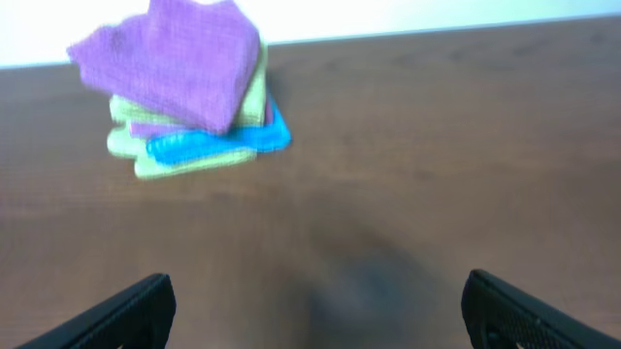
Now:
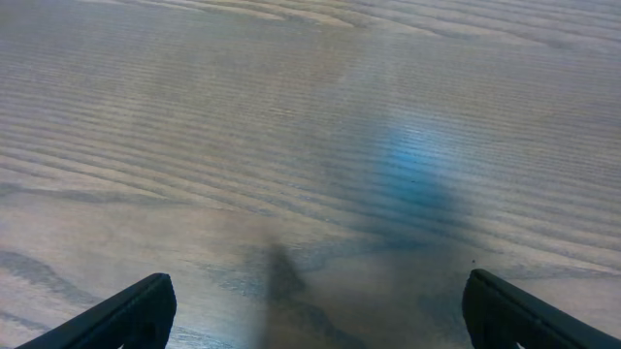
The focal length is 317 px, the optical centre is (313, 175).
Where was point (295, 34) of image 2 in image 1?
[220, 211]
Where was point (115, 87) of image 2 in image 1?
[63, 299]
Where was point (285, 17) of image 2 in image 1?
[210, 197]
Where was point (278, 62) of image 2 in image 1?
[209, 241]
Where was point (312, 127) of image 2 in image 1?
[245, 299]
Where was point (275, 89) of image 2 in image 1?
[209, 269]
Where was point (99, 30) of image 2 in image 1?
[44, 242]
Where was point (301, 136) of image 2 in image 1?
[236, 310]
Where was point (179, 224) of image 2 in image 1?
out of view
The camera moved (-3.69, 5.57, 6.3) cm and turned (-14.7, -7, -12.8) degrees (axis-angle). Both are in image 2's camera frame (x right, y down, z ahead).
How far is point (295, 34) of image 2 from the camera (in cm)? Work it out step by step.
Match in image 1: (220, 211)
Lens distortion: small
Corrected for the turn = (220, 211) rotated by (14.7, 7, 12.8) degrees = (263, 113)
Parallax in y = 113 - 34 = 79 px
Pixels from centre = 113 - 175 = -62 px
Depth = (focal length × move down - pixels from centre × move ahead) / parallax = (317 × 5.57 - (-62) × 6.3) / 79 = (1765.69 - (-390.6)) / 79 = 2156.29 / 79 = 27.3 cm
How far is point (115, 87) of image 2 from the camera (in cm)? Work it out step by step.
Match in image 1: (63, 299)
Lens distortion: small
Corrected for the turn = (63, 299) rotated by (14.7, 7, 12.8) degrees = (119, 160)
Parallax in y = 160 - 87 = 73 px
Pixels from centre = 160 - 175 = -15 px
Depth = (focal length × move down - pixels from centre × move ahead) / parallax = (317 × 5.57 - (-15) × 6.3) / 73 = (1765.69 - (-94.5)) / 73 = 1860.19 / 73 = 25.5 cm
